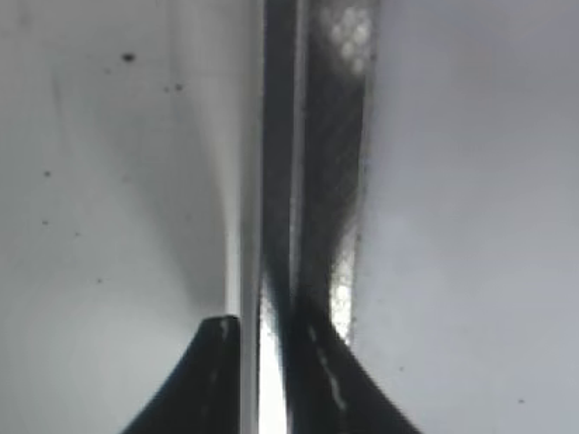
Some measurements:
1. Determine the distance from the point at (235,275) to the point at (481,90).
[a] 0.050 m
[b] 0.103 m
[a] 0.050 m
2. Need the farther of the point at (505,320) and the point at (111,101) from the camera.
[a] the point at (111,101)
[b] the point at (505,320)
[b] the point at (505,320)
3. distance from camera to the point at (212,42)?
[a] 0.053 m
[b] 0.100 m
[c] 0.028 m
[b] 0.100 m
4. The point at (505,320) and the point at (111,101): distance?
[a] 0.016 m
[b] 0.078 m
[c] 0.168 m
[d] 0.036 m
[b] 0.078 m
